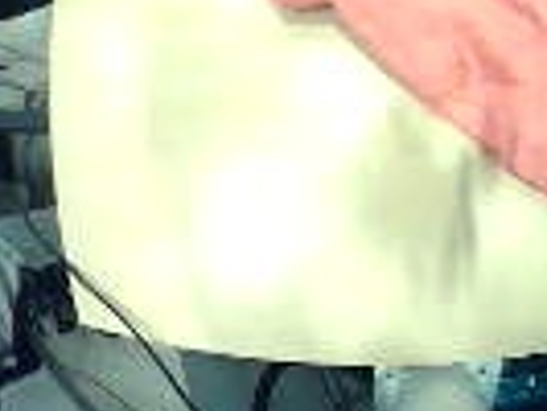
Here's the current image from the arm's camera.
Looking at pixel [10, 310] and pixel [236, 371], the one further back is pixel [10, 310].
The estimated distance from pixel [10, 310] to pixel [257, 174] is 105.8 centimeters.
Straight-line distance, pixel [405, 396] to pixel [516, 269]: 14.6 centimeters.
Comparing how far pixel [215, 359] and pixel [294, 302] are from the camera, the farther is pixel [215, 359].
The z-distance from the camera to pixel [405, 396] is 23.8 centimeters.
